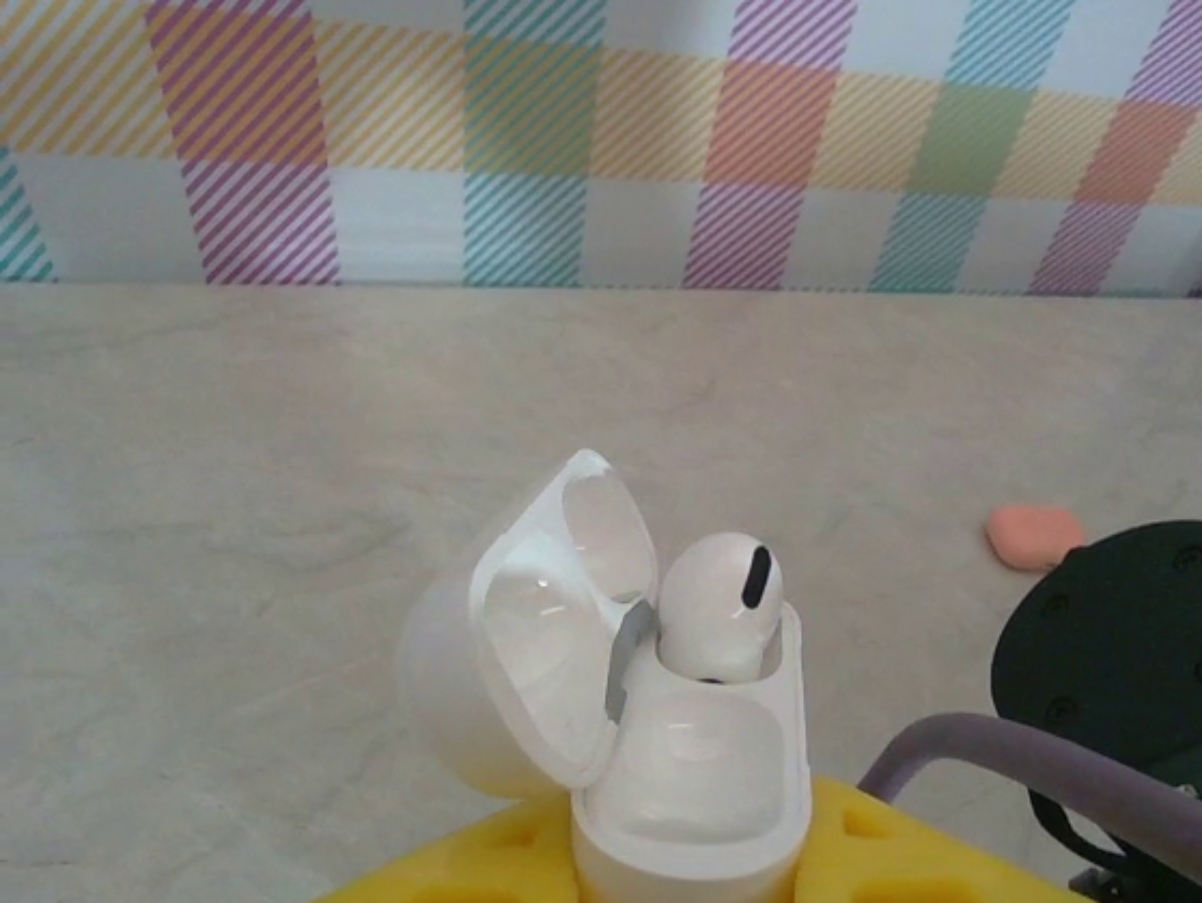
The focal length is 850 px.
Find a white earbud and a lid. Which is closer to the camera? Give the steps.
White earbud: pixel (720, 591), depth ≈ 9.8 cm
Lid: pixel (520, 641), depth ≈ 7.7 cm
Depths: 7.7 < 9.8
Answer: lid
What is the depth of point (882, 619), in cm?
46.5
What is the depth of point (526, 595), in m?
0.08
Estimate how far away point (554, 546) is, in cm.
8.9
